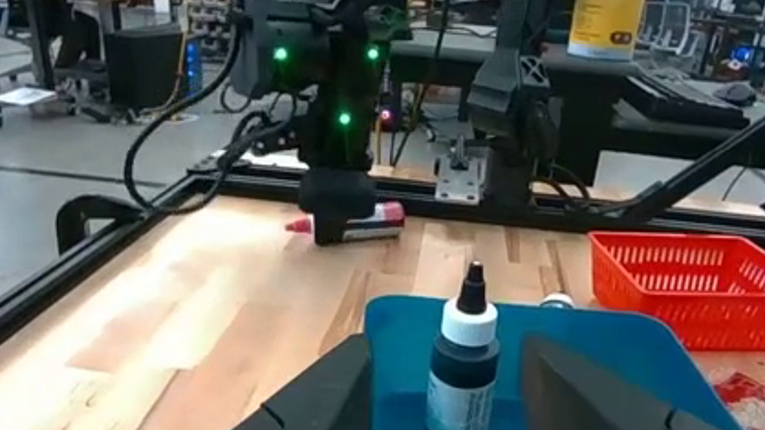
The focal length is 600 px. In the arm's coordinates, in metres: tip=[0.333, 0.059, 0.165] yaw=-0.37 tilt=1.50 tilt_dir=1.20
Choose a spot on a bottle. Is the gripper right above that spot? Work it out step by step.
Bottle: at (463, 361)
Spot straight below the gripper: below the image
Error right in the image ≈ 0.028 m
Error up in the image ≈ 0.157 m
Image right, in the arm's axes = (cos(yaw), sin(yaw)) = (cos(-0.37), sin(-0.37)) = (0.932, -0.362)
Image up, in the arm's axes = (-sin(yaw), cos(yaw)) = (0.362, 0.932)
Move = error right × image right + error up × image up = 0.028 × (0.932, -0.362) + 0.157 × (0.362, 0.932) = (0.083, 0.136) m
Target = tip + move = (0.333, 0.059) + (0.083, 0.136) = (0.416, 0.195) m
Length of the move = √(0.083² + 0.136²) = 0.159 m
Lined up (within 0.02 m)? 0.159 ≥ 0.02, so no
